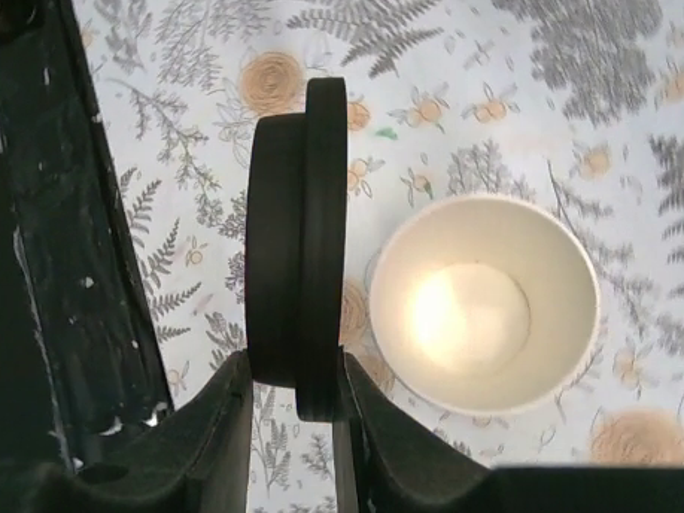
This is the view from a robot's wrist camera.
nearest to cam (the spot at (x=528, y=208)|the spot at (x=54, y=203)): the spot at (x=528, y=208)
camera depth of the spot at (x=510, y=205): 23.8cm
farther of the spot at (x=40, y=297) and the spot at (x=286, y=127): the spot at (x=40, y=297)
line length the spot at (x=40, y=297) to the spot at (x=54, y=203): 6.3cm
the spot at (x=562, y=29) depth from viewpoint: 34.0cm
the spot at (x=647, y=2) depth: 33.5cm
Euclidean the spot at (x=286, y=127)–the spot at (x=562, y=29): 26.3cm
